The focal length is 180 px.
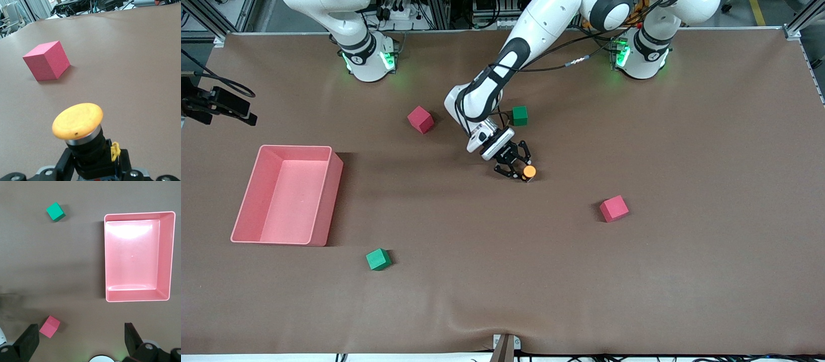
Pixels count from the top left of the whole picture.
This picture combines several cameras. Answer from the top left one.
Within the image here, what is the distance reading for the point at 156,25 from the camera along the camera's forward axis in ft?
1.44

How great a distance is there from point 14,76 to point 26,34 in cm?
52.0

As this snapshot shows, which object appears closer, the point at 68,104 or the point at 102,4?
the point at 68,104

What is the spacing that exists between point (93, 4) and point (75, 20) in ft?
0.45

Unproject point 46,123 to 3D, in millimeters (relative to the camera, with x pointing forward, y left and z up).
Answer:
(271, 63, -49)

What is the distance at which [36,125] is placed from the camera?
0.912 feet

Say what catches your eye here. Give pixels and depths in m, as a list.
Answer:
- button [77,120]: 0.121 m

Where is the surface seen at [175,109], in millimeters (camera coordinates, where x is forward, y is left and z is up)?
(204, -99, -22)

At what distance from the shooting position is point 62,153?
21.3 centimetres

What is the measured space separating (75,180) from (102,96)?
0.13 metres

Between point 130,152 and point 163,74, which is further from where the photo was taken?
point 163,74

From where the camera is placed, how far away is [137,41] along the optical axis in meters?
0.40

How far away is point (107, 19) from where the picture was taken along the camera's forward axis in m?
0.64

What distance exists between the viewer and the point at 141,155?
0.17 metres

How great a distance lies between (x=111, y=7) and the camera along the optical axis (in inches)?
31.50

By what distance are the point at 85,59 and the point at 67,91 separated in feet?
0.40

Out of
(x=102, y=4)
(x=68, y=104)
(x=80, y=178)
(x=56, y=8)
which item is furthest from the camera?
(x=56, y=8)

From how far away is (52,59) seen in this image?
1.215 ft
